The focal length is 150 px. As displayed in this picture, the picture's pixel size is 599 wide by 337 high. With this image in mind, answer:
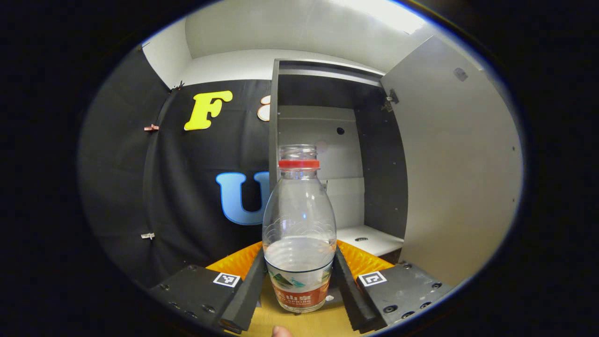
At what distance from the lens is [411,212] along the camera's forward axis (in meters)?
0.308

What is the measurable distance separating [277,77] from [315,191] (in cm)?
34.9

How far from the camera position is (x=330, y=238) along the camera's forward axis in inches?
3.97

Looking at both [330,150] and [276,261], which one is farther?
[330,150]

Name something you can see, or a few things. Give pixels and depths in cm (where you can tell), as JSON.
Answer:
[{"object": "bench", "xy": [299, 325]}, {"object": "door", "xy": [458, 164]}, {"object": "open cabinet", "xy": [327, 154], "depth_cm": 60.8}, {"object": "bottle", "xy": [299, 229], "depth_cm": 9.5}]

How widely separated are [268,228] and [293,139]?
53.0 cm

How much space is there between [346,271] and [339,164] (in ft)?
1.832

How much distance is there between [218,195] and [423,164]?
0.806 meters

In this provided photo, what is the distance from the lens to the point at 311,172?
109mm

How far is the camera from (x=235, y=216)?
0.647 metres

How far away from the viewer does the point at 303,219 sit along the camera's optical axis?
97 millimetres

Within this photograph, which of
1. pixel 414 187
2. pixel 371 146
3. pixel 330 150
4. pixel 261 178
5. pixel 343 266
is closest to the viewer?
pixel 343 266

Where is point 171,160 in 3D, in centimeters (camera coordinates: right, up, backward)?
(-69.5, 6.2, -60.7)

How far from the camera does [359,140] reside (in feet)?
2.102

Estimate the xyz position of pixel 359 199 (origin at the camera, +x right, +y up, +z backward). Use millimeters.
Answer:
(259, -139, -587)

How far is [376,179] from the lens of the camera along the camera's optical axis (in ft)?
1.669

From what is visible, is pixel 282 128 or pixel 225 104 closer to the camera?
pixel 282 128

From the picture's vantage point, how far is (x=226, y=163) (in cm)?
68.5
